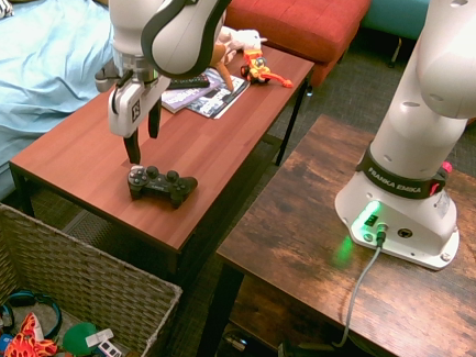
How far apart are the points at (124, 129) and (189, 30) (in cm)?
21.6
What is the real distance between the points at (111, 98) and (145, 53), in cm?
12.4
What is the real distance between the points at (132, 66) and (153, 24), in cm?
13.6
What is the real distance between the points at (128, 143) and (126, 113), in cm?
10.4
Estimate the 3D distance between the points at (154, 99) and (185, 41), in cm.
23.9
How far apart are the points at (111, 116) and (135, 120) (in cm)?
4.5
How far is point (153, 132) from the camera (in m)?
0.880
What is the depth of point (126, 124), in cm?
70.5
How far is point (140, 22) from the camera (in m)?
0.642
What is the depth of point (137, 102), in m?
0.728
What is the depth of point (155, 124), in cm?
86.5
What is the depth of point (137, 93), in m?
0.711
